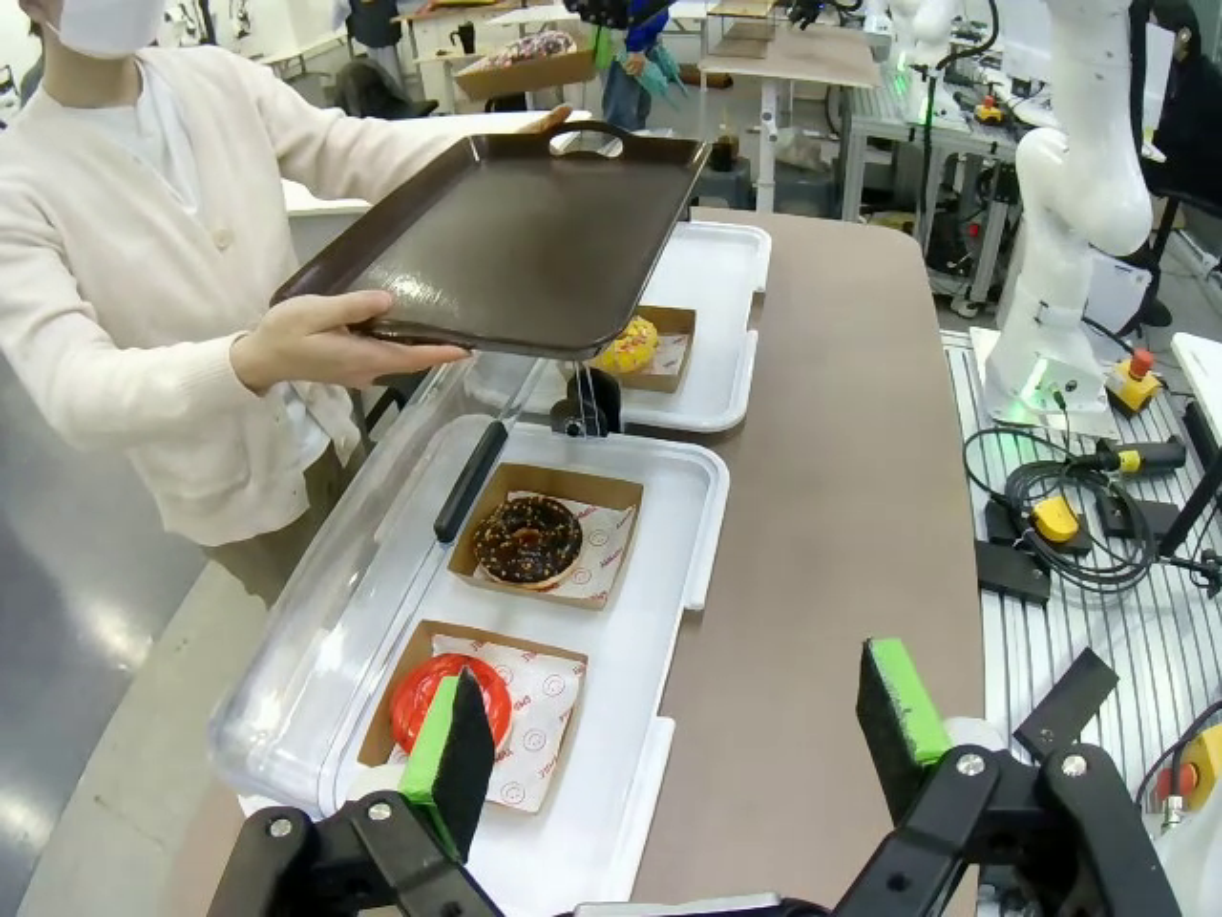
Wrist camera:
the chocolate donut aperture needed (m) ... 0.093
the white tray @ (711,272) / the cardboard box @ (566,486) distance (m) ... 0.438
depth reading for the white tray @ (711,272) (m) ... 0.920
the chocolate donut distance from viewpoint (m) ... 0.587
